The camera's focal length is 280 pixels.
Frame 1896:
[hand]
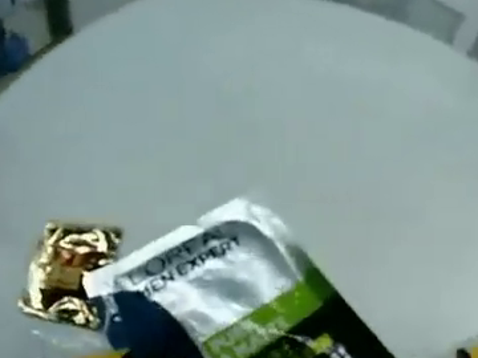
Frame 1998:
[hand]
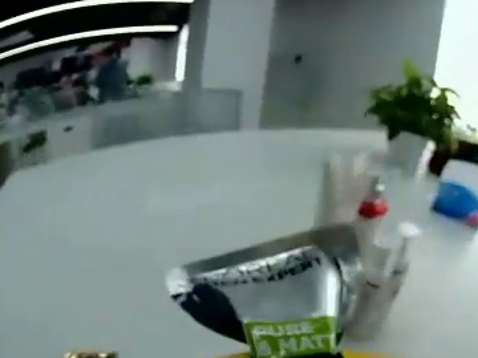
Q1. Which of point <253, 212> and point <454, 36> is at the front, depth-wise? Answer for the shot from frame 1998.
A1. Point <253, 212>

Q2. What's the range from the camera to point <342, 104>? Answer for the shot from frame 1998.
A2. 265.9 centimeters

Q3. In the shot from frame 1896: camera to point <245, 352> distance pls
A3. 11.6 centimeters

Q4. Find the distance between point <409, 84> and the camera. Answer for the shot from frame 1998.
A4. 84.0 centimeters

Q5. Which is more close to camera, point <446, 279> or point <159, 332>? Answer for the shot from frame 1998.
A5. Point <159, 332>

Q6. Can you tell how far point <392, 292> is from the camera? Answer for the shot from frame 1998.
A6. 23.0 centimeters

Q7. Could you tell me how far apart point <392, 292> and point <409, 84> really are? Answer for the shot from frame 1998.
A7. 88.9 centimeters

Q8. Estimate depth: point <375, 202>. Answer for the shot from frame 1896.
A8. 18.4 centimeters

